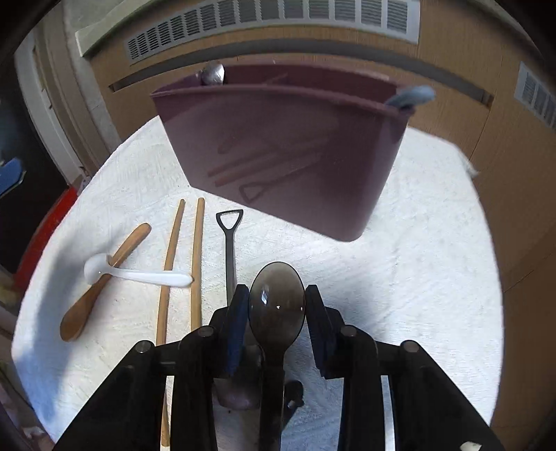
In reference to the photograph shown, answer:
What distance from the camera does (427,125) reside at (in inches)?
9.63

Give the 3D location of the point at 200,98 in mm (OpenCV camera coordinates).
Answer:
(-48, -86, 108)

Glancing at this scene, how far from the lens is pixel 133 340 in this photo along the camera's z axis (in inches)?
4.54

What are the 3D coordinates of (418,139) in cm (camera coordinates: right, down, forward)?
(20.8, -14.2, 24.2)

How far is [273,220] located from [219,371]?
4.77 inches

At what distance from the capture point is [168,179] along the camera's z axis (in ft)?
0.70

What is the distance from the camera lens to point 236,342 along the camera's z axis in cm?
8.0

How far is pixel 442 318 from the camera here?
109 millimetres

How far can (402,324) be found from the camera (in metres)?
0.11

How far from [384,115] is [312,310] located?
9.4 centimetres

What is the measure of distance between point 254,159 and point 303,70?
8.5cm

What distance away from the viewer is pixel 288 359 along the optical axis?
109 millimetres

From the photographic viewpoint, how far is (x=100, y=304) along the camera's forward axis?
0.431ft

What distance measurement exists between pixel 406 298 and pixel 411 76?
0.30 metres

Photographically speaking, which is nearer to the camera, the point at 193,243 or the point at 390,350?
the point at 390,350

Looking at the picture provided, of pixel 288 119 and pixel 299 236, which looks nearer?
pixel 288 119

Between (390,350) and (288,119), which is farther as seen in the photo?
(288,119)
